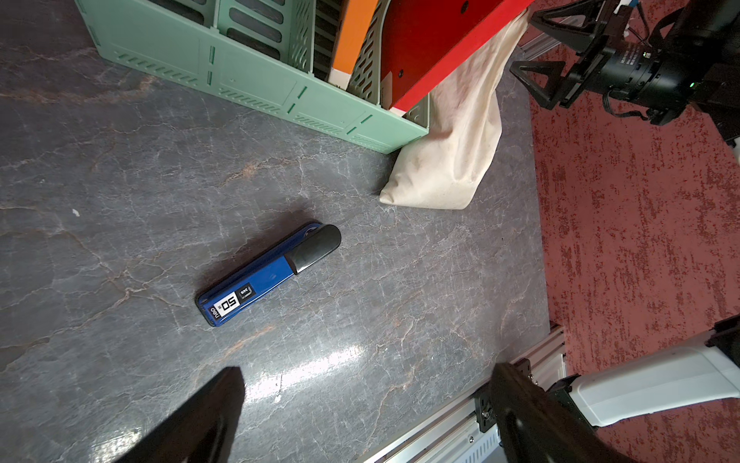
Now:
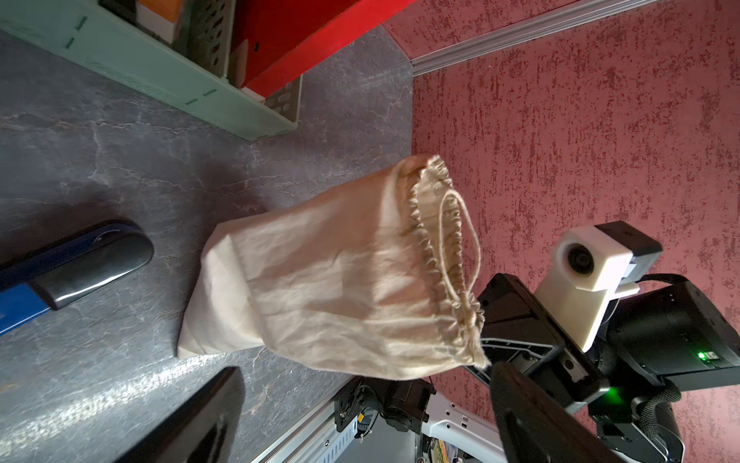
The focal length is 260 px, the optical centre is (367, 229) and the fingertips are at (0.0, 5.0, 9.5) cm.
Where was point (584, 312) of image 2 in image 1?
out of view
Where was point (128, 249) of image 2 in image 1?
[329, 235]
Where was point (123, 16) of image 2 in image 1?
[324, 79]
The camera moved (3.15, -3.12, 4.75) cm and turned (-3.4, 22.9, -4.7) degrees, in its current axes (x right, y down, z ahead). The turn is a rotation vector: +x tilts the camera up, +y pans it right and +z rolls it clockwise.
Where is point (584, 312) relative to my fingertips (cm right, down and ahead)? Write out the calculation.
Match in image 1: out of view, so can't triangulate
Depth by eye ~ 18.5 cm
Right of the camera ~ 15.5 cm
Down from the camera ~ 5.5 cm
From the fingertips = (right, down, depth) - fingertips = (15.5, 5.5, 18.5) - (0.0, 5.0, 9.5) = (15.5, 0.5, 9.0) cm
Would closing now pinch that exact spot? no
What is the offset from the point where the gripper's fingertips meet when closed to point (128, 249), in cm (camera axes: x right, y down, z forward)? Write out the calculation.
Match in image 1: (329, 235)
Lens distortion: small
With the camera's turn undone = (329, 235) rotated by (3.4, -22.9, 4.7) degrees = (210, 211)
Shift in x = 210 - 128 = 82 px
Pixels from centre = 210 - 367 = -157 px
Depth = (focal length * move right - pixels from centre * move ahead) / shift = (260 * 3.15 - (-157) * 4.75) / 82 = (819 - (-745.75)) / 82 = 1564.75 / 82 = 19.1 cm
Right of the camera = (x - centre x) * depth / focal length = (128 - 367) * 19.1 / 260 = -17.6 cm
Down from the camera = (y - centre y) * depth / focal length = (249 - 229) * 19.1 / 260 = 1.5 cm
From the fingertips = (right, down, depth) - fingertips = (-17.6, 1.5, 19.1) - (0.0, 5.0, 9.5) = (-17.6, -3.5, 9.6) cm
Would closing now pinch that exact spot? no
